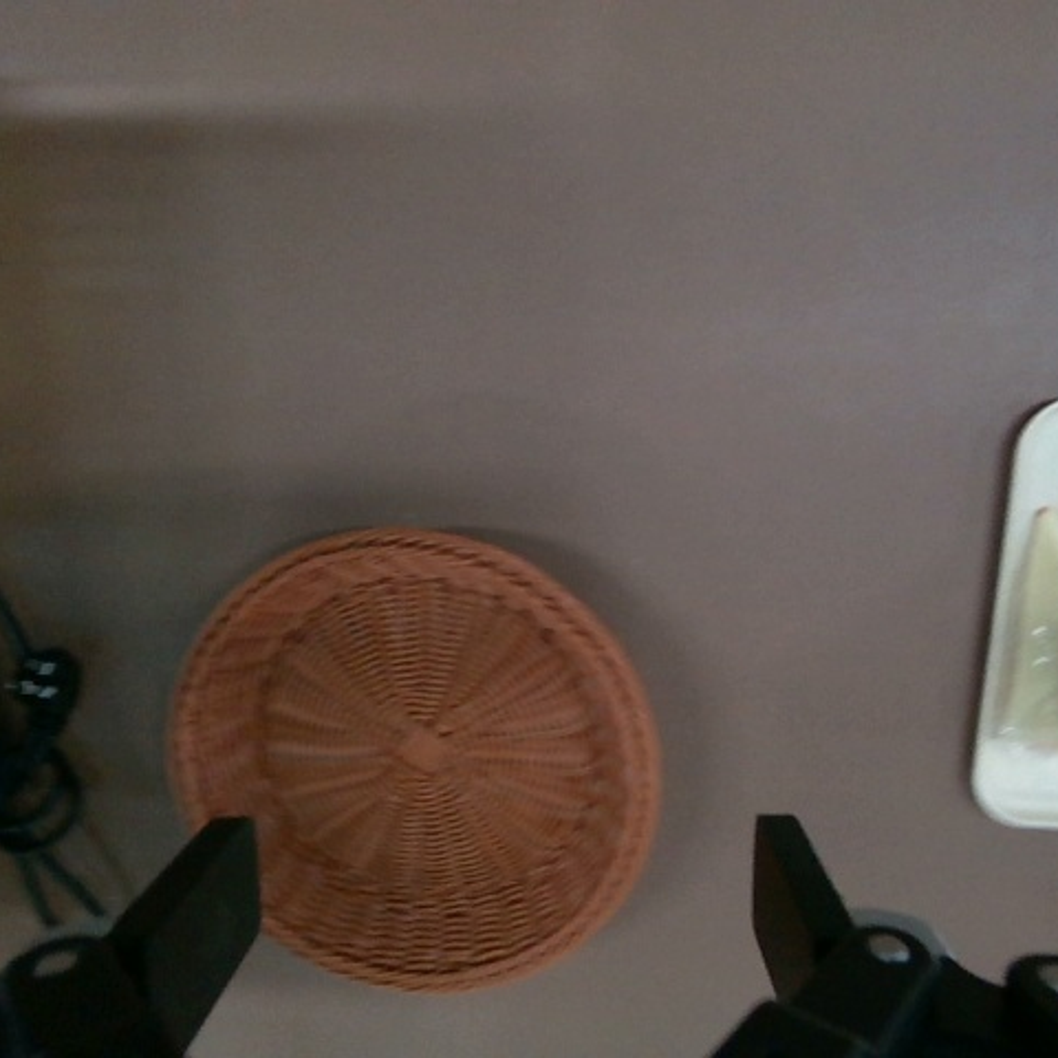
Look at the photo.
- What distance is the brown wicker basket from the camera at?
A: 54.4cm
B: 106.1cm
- A
